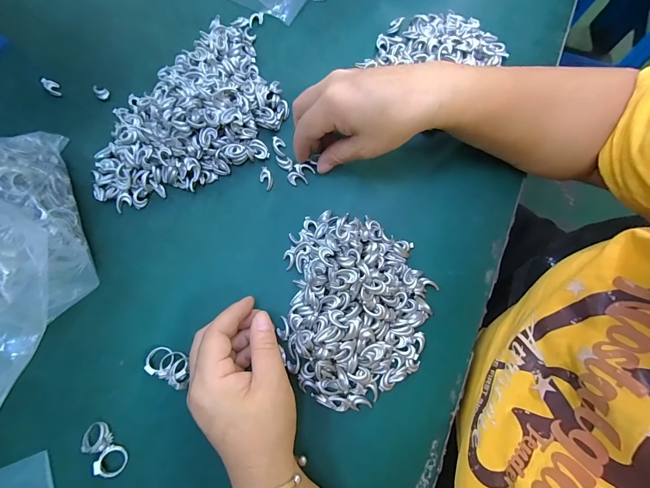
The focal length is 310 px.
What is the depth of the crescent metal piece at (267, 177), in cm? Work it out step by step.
Edges: (262, 166), (270, 189)
Physical size: about 2.3 cm
Size in the image = sqrt((270 - 262)^2 + (189 - 166)^2) = 24 px
Distance = focal length * physical size / size in the image = 310 * 2.3 / 24 = 29.7 cm
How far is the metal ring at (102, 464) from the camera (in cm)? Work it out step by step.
Edges: (93, 462), (127, 462)
Physical size: about 2.7 cm
Size in the image = 127 - 93 = 34 px
Distance = focal length * physical size / size in the image = 310 * 2.7 / 34 = 24.6 cm
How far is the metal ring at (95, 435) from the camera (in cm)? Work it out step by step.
Edges: (82, 437), (113, 437)
Physical size: about 2.5 cm
Size in the image = 113 - 82 = 31 px
Distance = focal length * physical size / size in the image = 310 * 2.5 / 31 = 25.0 cm
